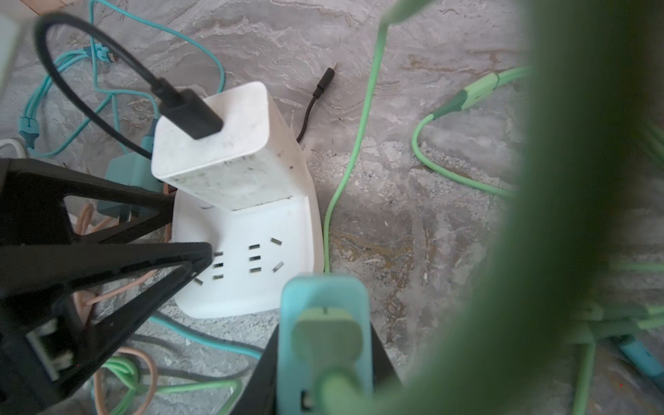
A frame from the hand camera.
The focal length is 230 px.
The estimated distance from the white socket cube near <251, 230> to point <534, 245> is 162 millimetres.
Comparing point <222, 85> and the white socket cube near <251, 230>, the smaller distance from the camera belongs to the white socket cube near <251, 230>.
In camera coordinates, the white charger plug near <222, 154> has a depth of 91 millimetres.
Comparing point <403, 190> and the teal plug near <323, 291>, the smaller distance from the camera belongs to the teal plug near <323, 291>.
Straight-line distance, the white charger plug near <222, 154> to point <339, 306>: 67 millimetres.
